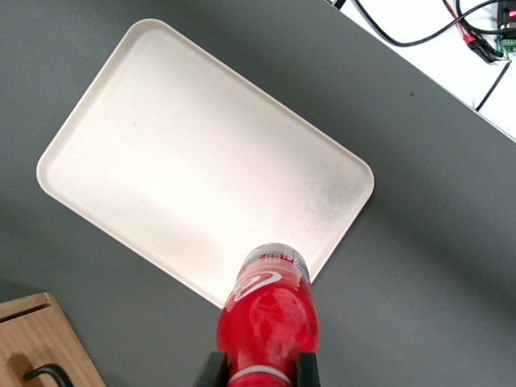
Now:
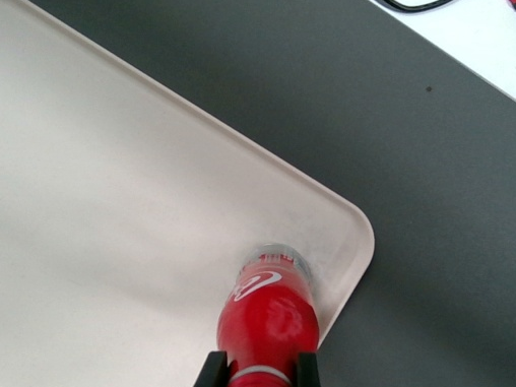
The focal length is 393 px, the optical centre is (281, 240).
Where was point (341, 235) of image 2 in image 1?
[354, 179]
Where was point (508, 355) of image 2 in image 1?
[450, 256]
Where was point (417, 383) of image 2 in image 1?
[395, 269]
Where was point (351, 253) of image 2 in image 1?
[359, 190]
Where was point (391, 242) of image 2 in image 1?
[383, 185]
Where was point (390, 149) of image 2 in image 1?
[386, 129]
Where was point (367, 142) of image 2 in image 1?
[372, 125]
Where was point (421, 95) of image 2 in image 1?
[406, 98]
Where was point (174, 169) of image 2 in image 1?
[258, 135]
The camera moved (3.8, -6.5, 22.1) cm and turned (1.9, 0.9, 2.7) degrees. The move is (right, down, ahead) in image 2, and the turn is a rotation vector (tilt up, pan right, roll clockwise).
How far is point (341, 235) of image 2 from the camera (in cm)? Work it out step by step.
In image 1: (354, 179)
Lens distortion: small
Corrected for the turn = (354, 179) rotated by (-1.9, -0.9, -2.7) degrees = (345, 189)
Shift in y = 189 - 235 = -46 px
Pixels from centre = 189 - 240 = -51 px
Depth = (focal length * move down - pixels from centre * move ahead) / shift = (393 * (-6.5) - (-51) * 22.1) / (-46) = (-2554.5 - (-1127.1)) / (-46) = -1427.4 / (-46) = 31.0 cm
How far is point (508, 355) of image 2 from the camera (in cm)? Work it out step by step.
In image 1: (450, 256)
Lens distortion: small
Corrected for the turn = (450, 256) rotated by (-1.9, -0.9, -2.7) degrees = (444, 261)
Shift in y = 261 - 355 = -94 px
Pixels from centre = 261 - 240 = 21 px
Depth = (focal length * move down - pixels from centre * move ahead) / shift = (393 * (-6.5) - 21 * 22.1) / (-94) = (-2554.5 - 464.1) / (-94) = -3018.6 / (-94) = 32.1 cm
